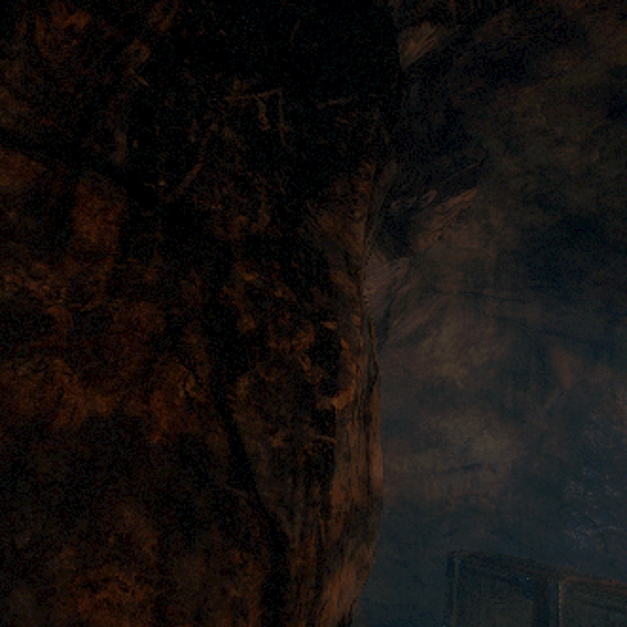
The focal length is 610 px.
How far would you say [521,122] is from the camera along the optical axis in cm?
496

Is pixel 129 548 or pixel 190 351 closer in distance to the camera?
pixel 129 548

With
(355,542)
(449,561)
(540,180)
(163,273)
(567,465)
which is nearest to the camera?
(163,273)

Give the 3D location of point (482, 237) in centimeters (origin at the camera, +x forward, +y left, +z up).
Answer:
(722, -182, 89)

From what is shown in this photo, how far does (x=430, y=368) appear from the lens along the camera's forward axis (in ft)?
35.2

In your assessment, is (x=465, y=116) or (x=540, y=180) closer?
(x=465, y=116)

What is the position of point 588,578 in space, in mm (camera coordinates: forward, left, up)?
(7508, -2853, -2808)

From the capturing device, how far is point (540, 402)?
38.1 ft

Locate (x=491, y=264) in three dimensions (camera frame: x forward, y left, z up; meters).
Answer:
(7.90, -2.09, 0.65)

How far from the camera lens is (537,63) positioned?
429 centimetres

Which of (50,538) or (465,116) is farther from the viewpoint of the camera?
(465,116)

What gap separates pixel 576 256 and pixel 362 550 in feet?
17.5

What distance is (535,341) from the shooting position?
11113mm

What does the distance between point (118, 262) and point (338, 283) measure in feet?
3.13

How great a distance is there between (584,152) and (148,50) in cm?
412

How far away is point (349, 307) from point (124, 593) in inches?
54.5

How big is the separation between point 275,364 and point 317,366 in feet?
0.65

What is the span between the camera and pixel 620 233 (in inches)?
251

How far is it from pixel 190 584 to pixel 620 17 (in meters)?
3.94

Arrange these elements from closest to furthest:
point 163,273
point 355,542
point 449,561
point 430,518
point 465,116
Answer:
1. point 163,273
2. point 355,542
3. point 465,116
4. point 449,561
5. point 430,518

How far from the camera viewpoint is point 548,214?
21.3 feet

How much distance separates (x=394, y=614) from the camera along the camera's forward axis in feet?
33.2

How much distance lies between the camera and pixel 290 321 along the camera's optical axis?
2.42 meters
